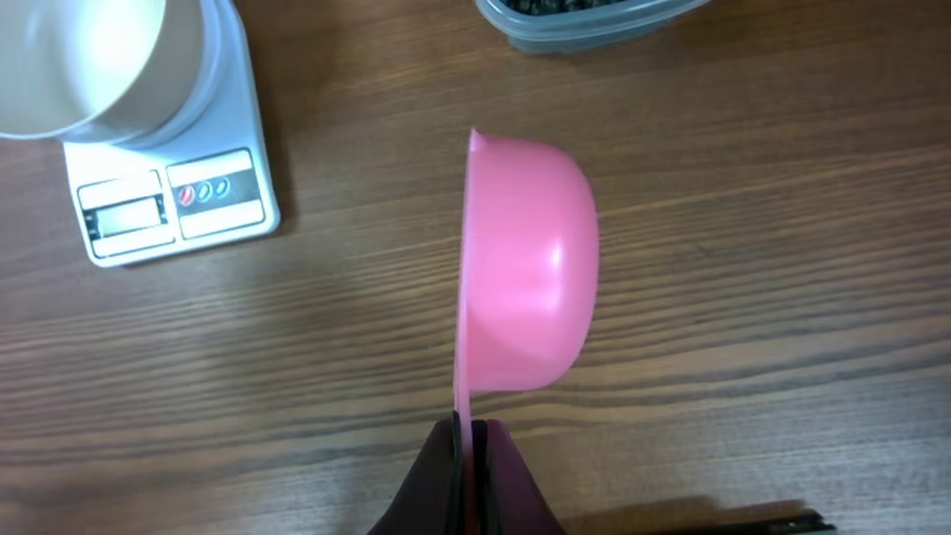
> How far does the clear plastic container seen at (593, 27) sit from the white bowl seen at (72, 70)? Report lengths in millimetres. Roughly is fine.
distance from the white bowl seen at (72, 70) to the clear plastic container seen at (593, 27) is roughly 363 millimetres
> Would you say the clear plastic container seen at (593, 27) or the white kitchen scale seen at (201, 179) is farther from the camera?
Of the clear plastic container seen at (593, 27) and the white kitchen scale seen at (201, 179), the one with the larger depth is the white kitchen scale.
